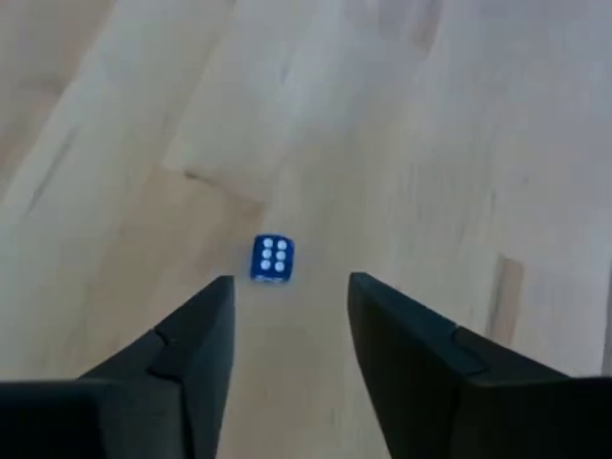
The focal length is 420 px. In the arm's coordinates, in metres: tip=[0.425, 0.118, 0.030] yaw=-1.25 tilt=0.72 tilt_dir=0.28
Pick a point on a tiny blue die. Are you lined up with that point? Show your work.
Tiny blue die: at (272, 253)
Where the gripper would land, going straight down: (287, 318)
Gap right in the picture ≈ -0.006 m
Gap up in the picture ≈ 0.019 m
Picture right, in the arm's axes = (cos(yaw), sin(yaw)) = (cos(-1.25), sin(-1.25)) = (0.315, -0.949)
Picture up, in the arm's axes = (-sin(yaw), cos(yaw)) = (0.949, 0.315)
Move = gap right * picture right + gap up * picture up = -0.006 * (0.315, -0.949) + 0.019 * (0.949, 0.315) = (0.016, 0.012) m
Goal = tip + move = (0.425, 0.118) + (0.016, 0.012) = (0.441, 0.130) m
Length of the move = sqrt(0.016^2 + 0.012^2) = 0.02000 m
Lined up (within 0.02 m)? 0.02000 >= 0.02, so no
